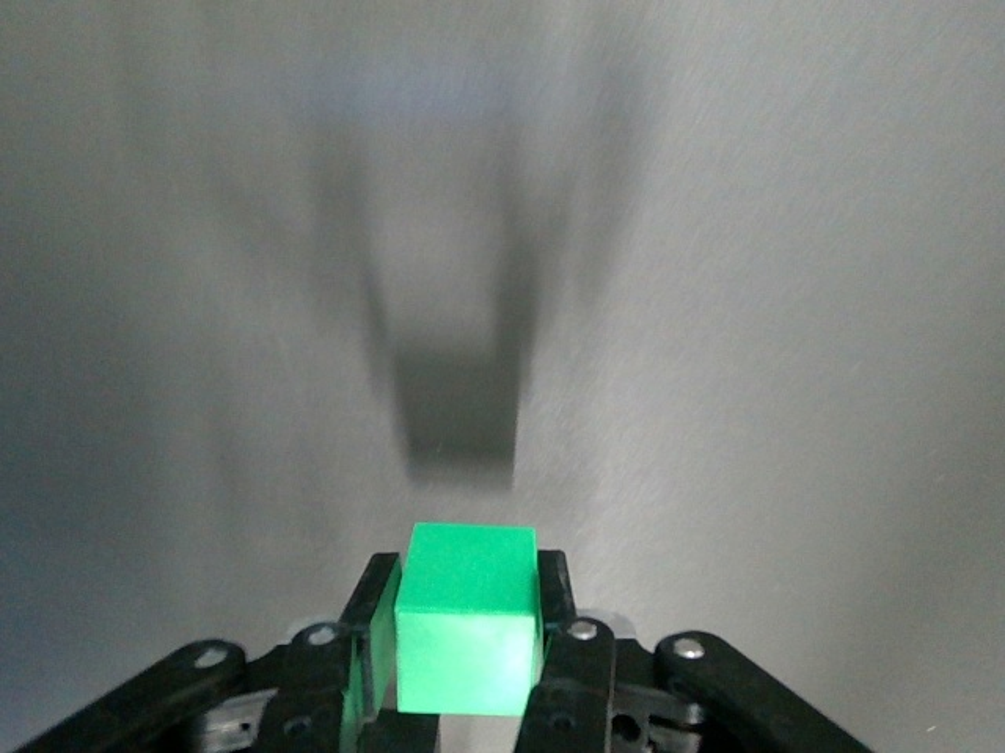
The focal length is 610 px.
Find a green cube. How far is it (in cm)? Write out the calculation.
Position in the image: (465, 618)
Opposite edges: (468, 524), (468, 714)
Apparent span = 714 - 524 = 190 px
True span ≈ 4.5 cm
Depth = focal length × true span / apparent span = 610 × 4.5 / 190 = 14.4 cm
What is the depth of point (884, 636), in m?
0.233
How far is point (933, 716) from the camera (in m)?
0.250
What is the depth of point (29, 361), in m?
0.195
